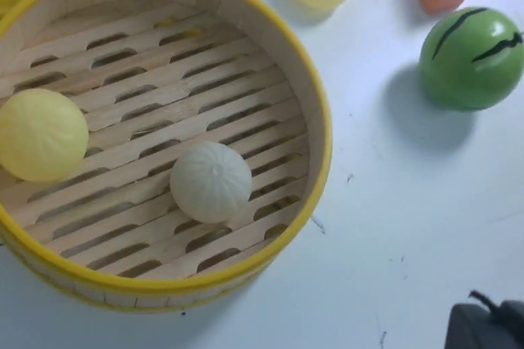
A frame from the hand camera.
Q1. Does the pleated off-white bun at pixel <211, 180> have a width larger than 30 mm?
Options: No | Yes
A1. Yes

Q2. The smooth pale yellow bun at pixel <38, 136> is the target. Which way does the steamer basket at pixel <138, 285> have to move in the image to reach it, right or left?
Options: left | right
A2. left

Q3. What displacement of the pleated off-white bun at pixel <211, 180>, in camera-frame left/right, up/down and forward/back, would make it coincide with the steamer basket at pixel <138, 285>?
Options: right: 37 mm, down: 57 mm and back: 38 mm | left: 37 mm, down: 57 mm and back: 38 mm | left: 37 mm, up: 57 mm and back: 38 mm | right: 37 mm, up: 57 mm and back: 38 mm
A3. left: 37 mm, down: 57 mm and back: 38 mm

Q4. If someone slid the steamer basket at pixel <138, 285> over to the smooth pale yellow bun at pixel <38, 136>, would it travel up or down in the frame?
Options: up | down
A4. up

